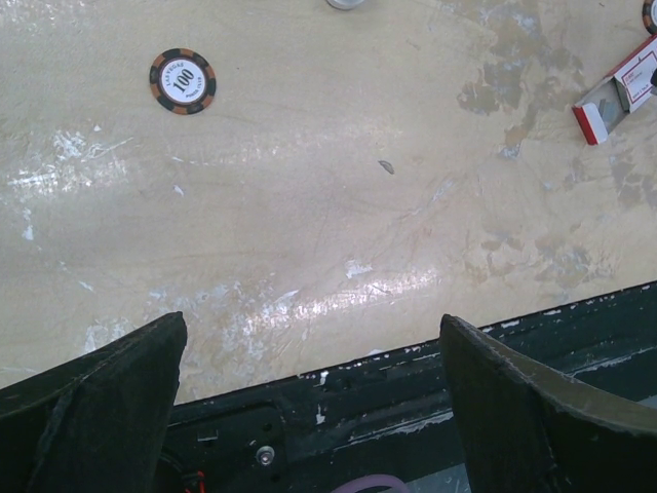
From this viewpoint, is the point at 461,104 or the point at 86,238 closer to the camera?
the point at 86,238

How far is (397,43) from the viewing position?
12.55 inches

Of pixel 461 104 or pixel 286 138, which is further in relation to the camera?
pixel 461 104

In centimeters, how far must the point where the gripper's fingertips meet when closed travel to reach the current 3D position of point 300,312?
17.3

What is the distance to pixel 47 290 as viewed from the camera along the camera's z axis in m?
0.270

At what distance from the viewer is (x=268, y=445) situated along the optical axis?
0.315 metres

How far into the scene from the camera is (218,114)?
0.945 feet

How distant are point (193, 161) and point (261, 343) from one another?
0.132 metres

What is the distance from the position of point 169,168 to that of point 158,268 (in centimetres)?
6.5

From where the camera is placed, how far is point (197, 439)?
0.981 ft

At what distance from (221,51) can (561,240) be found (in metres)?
0.314

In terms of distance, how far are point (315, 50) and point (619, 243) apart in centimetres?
32.6

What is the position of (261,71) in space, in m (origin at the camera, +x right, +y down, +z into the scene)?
(-0.045, -0.116, 0.293)

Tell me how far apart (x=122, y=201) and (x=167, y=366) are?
0.180m

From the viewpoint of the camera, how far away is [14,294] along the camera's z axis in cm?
26.5

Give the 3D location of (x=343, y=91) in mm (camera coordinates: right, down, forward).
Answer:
(10, -109, 311)

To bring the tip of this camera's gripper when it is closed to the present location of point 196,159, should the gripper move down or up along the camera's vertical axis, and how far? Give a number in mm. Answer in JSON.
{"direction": "up", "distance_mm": 82}

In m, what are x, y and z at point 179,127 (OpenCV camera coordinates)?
(-0.095, -0.075, 0.282)

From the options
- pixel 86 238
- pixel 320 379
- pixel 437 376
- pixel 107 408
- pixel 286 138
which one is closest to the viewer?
pixel 107 408

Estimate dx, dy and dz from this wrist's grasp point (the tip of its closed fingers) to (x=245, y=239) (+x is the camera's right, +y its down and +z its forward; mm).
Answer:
(-51, -30, 154)

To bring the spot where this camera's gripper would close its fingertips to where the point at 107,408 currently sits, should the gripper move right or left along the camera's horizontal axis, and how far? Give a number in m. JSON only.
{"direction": "left", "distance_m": 0.043}

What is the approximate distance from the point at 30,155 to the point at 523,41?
1.183 ft

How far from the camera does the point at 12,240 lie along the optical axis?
10.30 inches

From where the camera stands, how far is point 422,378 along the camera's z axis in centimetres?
35.1

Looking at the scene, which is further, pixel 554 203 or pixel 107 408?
pixel 554 203

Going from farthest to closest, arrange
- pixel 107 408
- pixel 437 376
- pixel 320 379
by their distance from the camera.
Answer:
1. pixel 437 376
2. pixel 320 379
3. pixel 107 408

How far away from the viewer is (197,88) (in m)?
0.282
